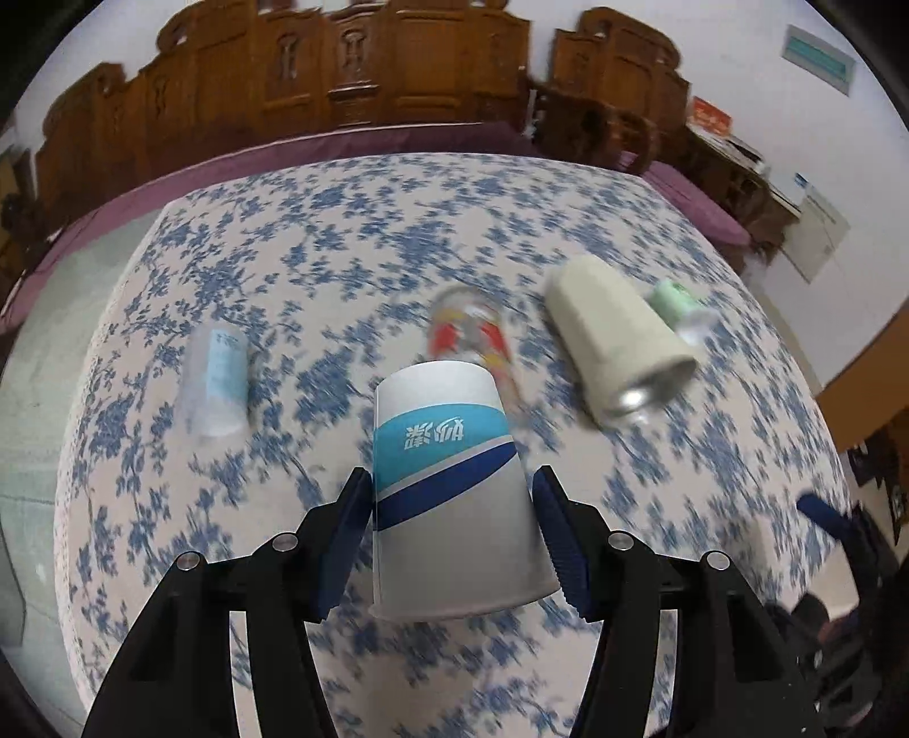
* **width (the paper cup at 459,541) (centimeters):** 5.1
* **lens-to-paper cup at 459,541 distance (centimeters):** 9.5
